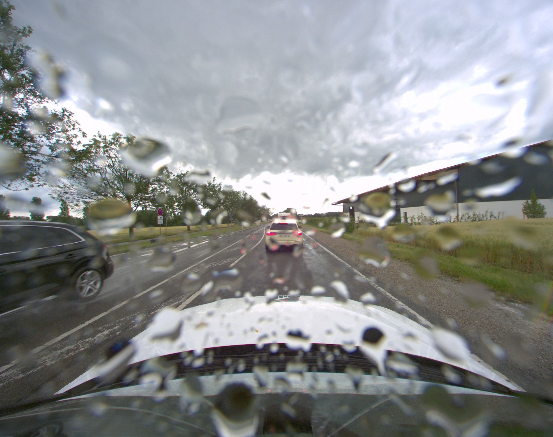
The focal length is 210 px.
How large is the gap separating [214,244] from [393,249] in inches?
412

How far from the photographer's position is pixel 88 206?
2020cm

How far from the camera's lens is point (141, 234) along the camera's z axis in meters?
17.2

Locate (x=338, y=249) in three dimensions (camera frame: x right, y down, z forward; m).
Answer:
(2.88, 1.60, 10.26)

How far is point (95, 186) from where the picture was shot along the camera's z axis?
21.1 metres

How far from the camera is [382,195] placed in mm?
50178

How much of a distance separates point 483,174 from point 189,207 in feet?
160

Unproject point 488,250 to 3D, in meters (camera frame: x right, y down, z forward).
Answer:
(7.40, 1.16, 7.37)

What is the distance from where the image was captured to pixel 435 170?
88.6ft

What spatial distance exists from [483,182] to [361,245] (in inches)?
1131

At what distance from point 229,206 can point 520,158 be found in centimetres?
5974

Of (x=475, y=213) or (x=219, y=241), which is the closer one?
(x=219, y=241)

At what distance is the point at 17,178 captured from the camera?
403 inches

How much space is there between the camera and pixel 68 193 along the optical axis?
18.9 meters

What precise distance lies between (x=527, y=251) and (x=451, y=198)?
28960 mm

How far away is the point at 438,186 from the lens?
32.1 metres

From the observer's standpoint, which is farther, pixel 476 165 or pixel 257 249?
pixel 476 165

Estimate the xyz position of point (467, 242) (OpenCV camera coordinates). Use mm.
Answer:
(7450, 1005, 8233)

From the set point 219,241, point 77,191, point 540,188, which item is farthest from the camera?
point 540,188

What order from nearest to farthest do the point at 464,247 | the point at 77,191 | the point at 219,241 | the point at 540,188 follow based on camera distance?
the point at 464,247, the point at 219,241, the point at 77,191, the point at 540,188

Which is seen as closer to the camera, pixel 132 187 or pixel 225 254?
pixel 225 254

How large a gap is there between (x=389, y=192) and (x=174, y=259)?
49.0 m

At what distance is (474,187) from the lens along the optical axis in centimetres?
2788
